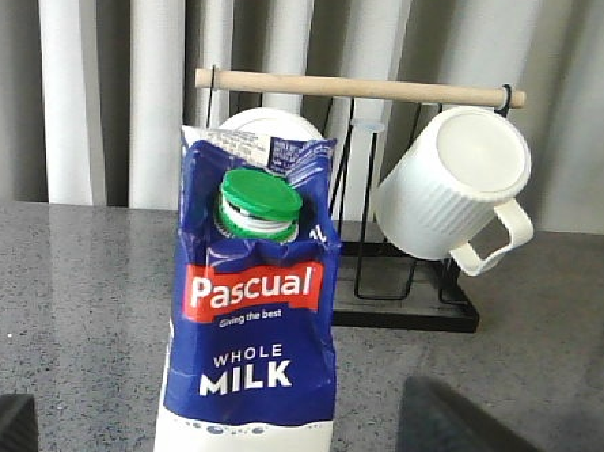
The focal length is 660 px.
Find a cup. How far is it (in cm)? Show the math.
Position in the image: (464, 170)
Edges: (419, 257), (518, 131)
Size in the image = √((518 - 419)² + (257 - 131)²) = 160 px
True size ≈ 11.4 cm
Distance from the camera = focal length × true size / size in the image = 660 × 11.4 / 160 = 47.0 cm
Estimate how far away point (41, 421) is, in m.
0.402
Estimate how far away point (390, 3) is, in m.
0.583
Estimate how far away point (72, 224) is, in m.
0.648
